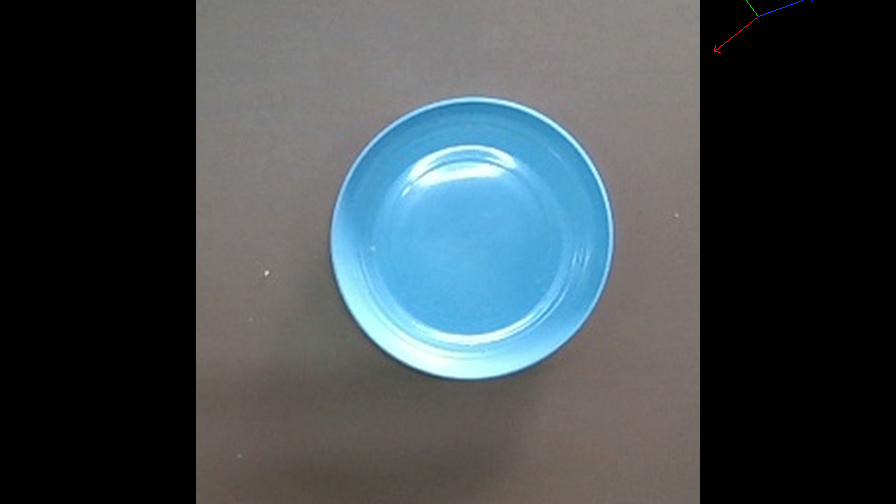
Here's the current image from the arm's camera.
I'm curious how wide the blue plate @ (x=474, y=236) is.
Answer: 19.9 cm.
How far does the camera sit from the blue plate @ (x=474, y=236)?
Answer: 55.5 cm.
